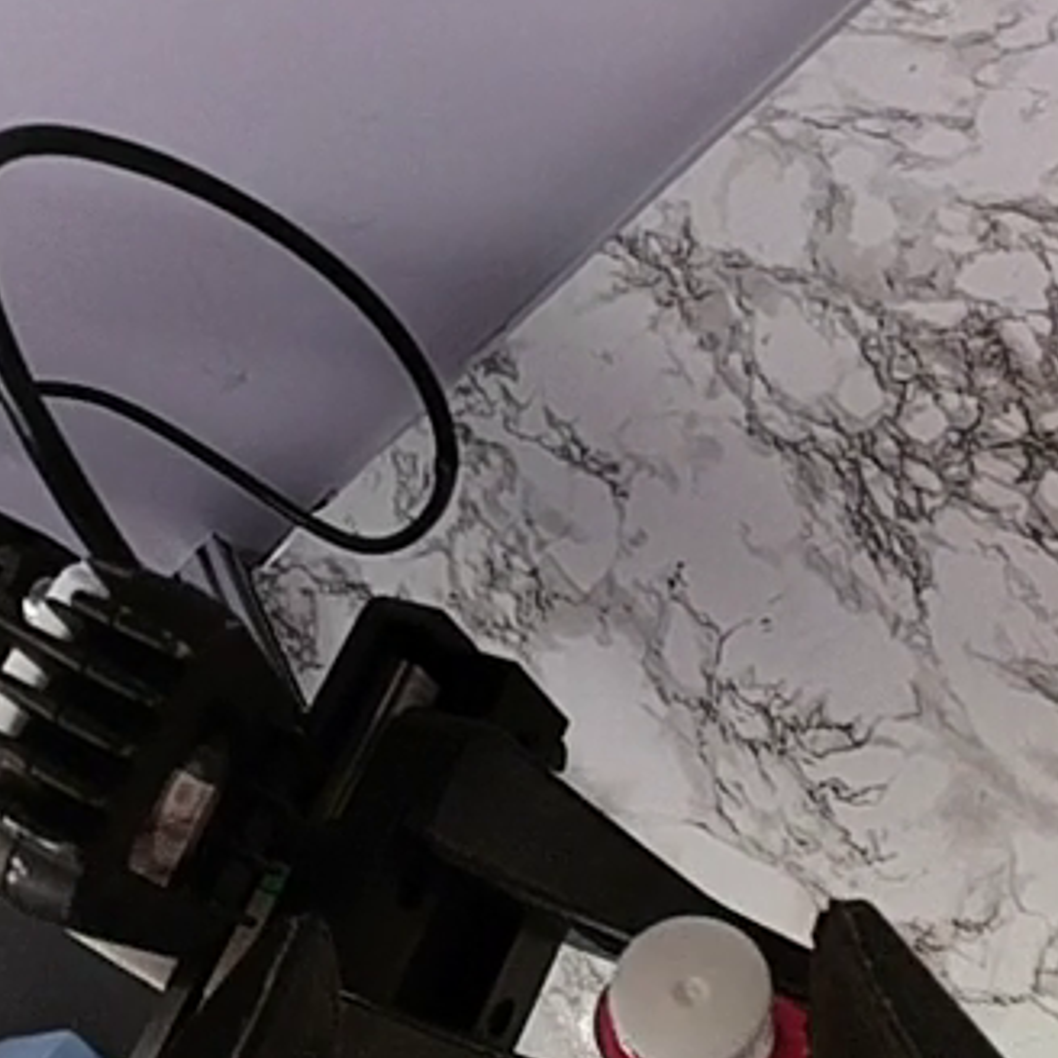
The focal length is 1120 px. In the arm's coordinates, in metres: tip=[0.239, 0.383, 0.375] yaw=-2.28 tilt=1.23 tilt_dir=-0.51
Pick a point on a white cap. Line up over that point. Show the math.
White cap: at (691, 991)
Where the gripper would land: (688, 1004)
Offset right in the picture ~ 0.000 m
Offset up in the picture ~ 0.001 m
Picture right, in the arm's axes = (cos(yaw), sin(yaw)) = (cos(-2.28), sin(-2.28)) = (-0.651, -0.759)
Picture up, in the arm's axes = (-sin(yaw), cos(yaw)) = (0.759, -0.651)
Move = offset right * picture right + offset up * picture up = 0.000 * (-0.651, -0.759) + 0.001 * (0.759, -0.651) = (0.001, -0.001) m
Target = tip + move = (0.239, 0.383) + (0.001, -0.001) = (0.240, 0.382) m
Length of the move = sqrt(0.001**2 + (-0.001)**2) = 0.001 m
Lined up before moving (within 0.02 m)? 0.001 < 0.02, so yes
